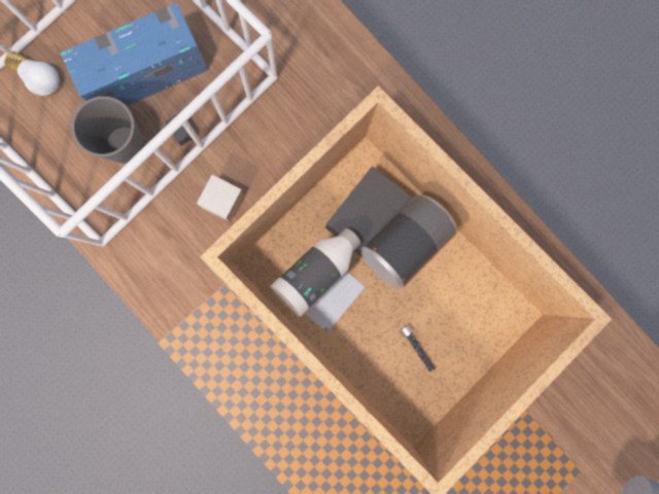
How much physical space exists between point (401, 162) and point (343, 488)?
475mm

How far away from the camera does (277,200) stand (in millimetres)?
739

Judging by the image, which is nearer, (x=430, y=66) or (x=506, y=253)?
(x=506, y=253)

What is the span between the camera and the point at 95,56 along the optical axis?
0.813 metres

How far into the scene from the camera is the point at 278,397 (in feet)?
2.884

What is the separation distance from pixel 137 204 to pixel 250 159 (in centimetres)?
17.7

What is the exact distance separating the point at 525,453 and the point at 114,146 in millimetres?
751

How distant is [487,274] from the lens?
0.901 m

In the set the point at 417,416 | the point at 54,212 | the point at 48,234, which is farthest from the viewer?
the point at 48,234

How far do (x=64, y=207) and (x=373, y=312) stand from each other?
1.549 feet

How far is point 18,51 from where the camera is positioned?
89.6 centimetres

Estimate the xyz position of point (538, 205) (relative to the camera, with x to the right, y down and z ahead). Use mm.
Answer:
(560, -112, 1633)

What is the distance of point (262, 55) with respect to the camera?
36.15 inches

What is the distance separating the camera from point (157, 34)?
0.818m

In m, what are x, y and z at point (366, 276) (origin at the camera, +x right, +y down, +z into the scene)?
(0.054, 0.043, 0.894)

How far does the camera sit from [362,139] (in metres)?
0.910

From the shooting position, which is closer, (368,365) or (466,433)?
(466,433)

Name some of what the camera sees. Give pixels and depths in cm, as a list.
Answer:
- cup [107,130]: 88.3 cm
- can [410,241]: 75.8 cm
- bolt [416,347]: 87.6 cm
- bottle [315,272]: 77.5 cm
